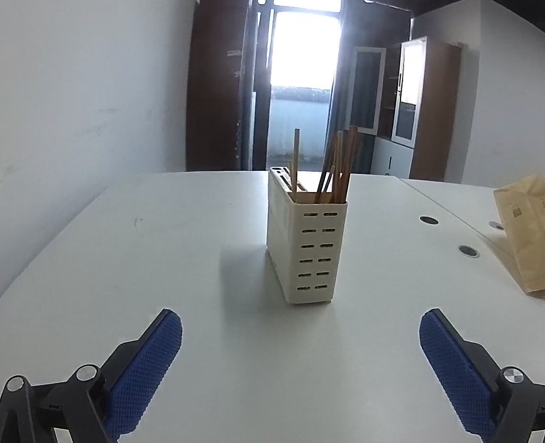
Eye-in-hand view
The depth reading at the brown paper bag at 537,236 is 44.5 cm.
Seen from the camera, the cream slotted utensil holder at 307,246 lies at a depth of 38.0 cm.
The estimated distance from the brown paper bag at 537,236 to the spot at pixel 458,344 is 62.8 cm.
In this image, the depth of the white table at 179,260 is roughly 52.4 cm.
